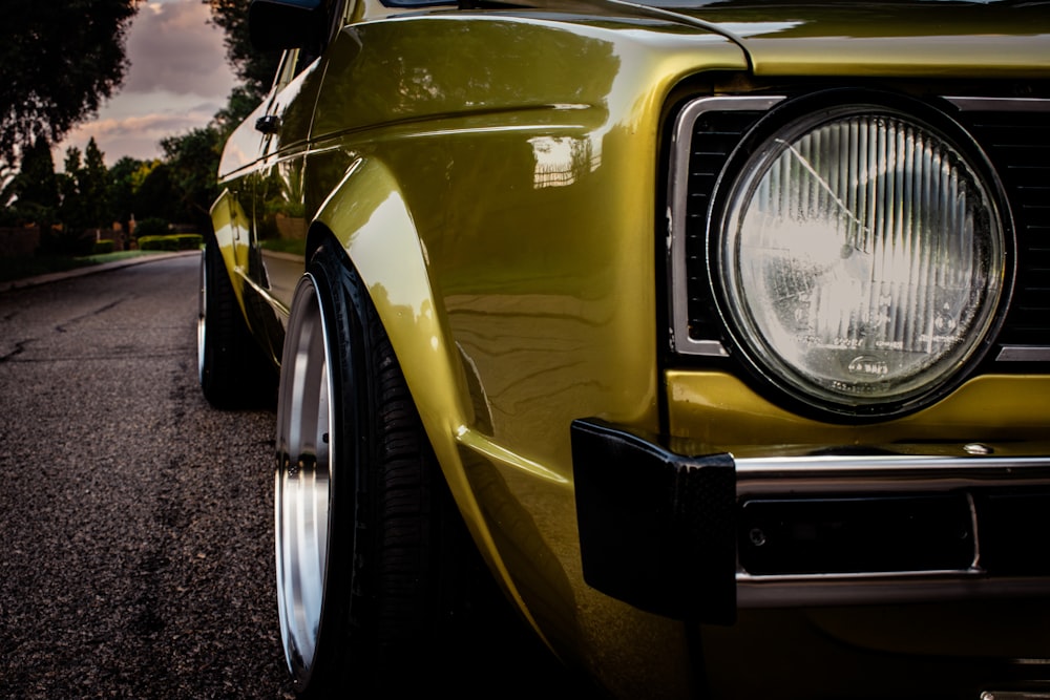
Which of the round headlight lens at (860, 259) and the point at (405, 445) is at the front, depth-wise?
round headlight lens at (860, 259)
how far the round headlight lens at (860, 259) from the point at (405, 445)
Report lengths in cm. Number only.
37.8
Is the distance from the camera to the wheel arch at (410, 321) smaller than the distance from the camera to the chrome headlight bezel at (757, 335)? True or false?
False.
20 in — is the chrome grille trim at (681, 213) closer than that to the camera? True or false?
False.
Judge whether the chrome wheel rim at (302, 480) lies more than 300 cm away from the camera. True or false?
False.
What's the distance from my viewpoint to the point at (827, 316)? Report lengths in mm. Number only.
836
